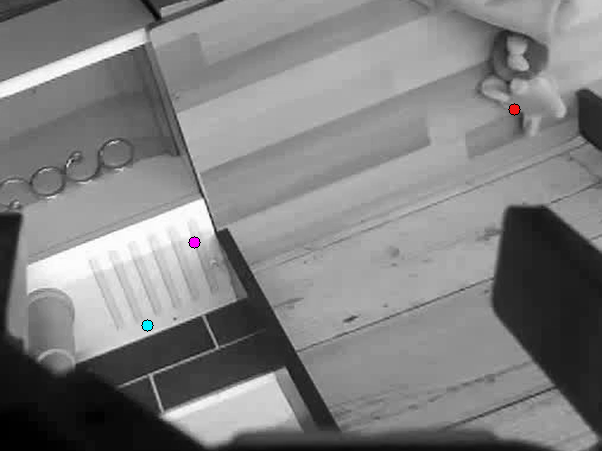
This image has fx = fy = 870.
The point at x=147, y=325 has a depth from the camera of 847 mm.
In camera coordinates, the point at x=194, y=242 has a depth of 818 mm.
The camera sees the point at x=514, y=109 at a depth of 871 mm.
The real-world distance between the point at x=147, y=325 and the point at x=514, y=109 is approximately 405 mm.
